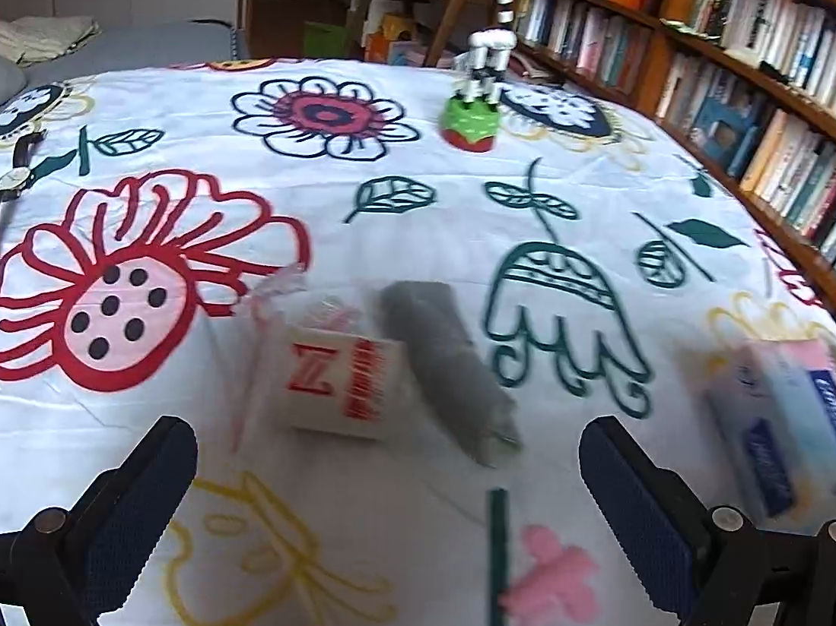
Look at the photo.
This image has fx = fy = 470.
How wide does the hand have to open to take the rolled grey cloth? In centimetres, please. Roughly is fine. About 3 centimeters
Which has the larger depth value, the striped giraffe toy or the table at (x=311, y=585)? The striped giraffe toy
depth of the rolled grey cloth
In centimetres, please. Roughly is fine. About 18 centimeters
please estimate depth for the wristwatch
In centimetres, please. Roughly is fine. About 24 centimeters
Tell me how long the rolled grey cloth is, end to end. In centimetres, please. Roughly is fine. About 9 centimeters
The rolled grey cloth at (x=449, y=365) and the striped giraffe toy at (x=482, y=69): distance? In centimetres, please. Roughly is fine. About 24 centimeters
